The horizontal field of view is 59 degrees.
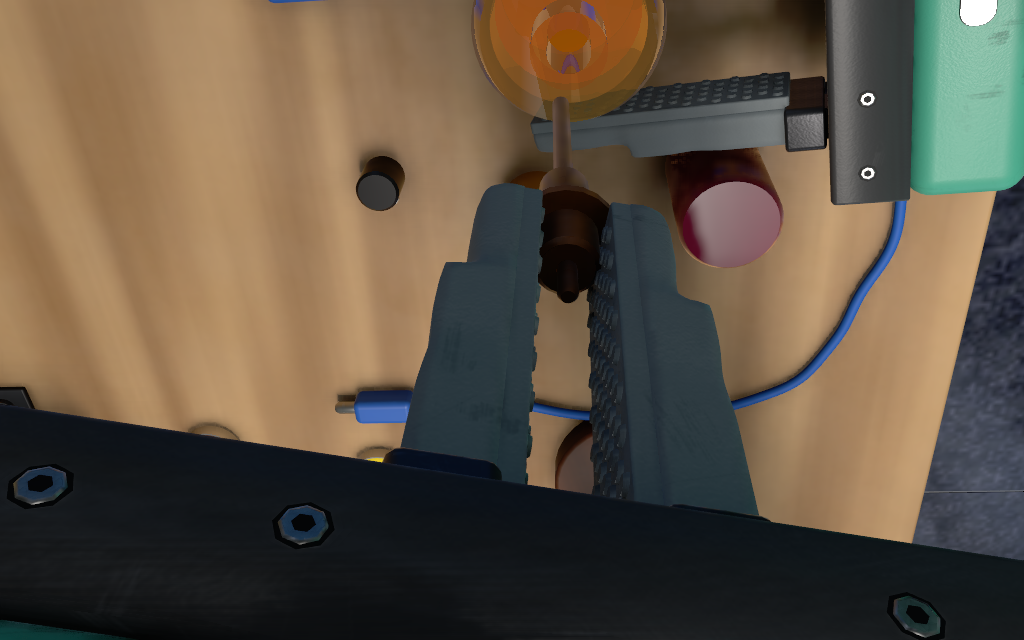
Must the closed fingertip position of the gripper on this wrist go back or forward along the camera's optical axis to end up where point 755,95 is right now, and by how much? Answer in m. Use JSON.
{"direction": "forward", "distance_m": 0.089}

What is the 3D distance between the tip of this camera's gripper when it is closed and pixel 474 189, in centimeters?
18.5

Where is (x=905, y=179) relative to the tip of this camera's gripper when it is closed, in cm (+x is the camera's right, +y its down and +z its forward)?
(9.4, -2.3, 7.4)

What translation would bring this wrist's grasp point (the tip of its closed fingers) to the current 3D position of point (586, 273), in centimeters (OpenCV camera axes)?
(0.3, 0.6, -0.7)

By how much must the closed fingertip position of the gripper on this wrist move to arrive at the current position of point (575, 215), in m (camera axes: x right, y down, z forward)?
(0.001, -0.005, -0.004)

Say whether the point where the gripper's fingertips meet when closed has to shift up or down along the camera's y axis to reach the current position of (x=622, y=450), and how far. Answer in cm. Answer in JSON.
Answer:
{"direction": "down", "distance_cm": 3.0}

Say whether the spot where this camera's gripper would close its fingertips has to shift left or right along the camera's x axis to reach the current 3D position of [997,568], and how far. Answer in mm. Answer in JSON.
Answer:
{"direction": "right", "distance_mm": 33}

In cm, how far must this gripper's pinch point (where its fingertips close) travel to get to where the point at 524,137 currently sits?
17.5

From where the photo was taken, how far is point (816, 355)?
1.227 feet

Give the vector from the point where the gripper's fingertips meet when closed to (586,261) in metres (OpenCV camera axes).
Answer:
(0.003, 0.004, -0.009)

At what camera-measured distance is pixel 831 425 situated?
39.6 cm

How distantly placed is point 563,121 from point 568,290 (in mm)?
71

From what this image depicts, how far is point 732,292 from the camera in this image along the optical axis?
362mm

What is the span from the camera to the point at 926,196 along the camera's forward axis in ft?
1.099

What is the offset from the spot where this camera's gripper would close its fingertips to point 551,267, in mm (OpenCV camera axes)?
(-3, 5, -8)

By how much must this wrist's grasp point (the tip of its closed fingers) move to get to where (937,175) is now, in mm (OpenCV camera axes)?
(101, -24, 71)

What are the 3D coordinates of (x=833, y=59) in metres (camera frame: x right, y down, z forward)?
(0.080, -0.065, 0.226)

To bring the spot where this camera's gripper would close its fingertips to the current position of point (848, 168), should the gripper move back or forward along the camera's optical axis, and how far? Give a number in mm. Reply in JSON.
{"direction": "forward", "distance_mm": 77}
